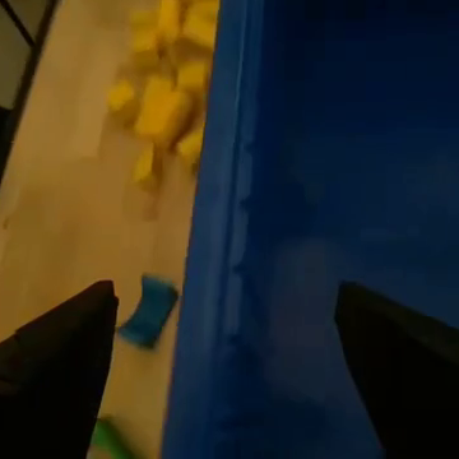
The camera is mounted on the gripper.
1. From the camera's view, does the yellow cube @ (124, 106) add to the count of things on the gripper's left side?
yes
2. If this photo were mirrored side-to-side, on which side of centre would the blue bin @ (395, 170) be: left or right?
left
3. When the gripper slides sideways to push the yellow cube @ (124, 106), which side of the gripper trails, left or right, from the camera's view?
right
